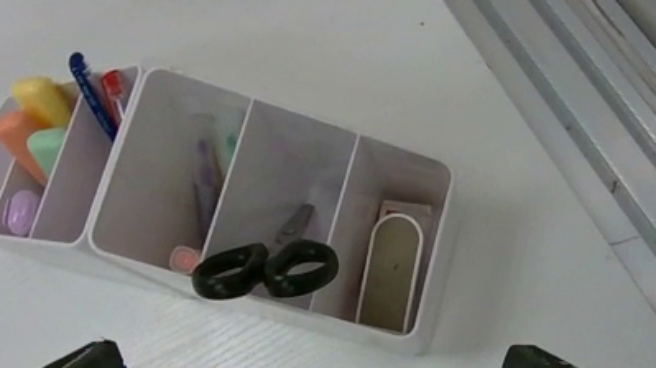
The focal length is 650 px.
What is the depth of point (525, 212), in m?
0.379
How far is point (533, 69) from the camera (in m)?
0.418
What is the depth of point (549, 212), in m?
0.375
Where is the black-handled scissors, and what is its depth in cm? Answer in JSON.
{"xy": [227, 276], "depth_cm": 27.4}
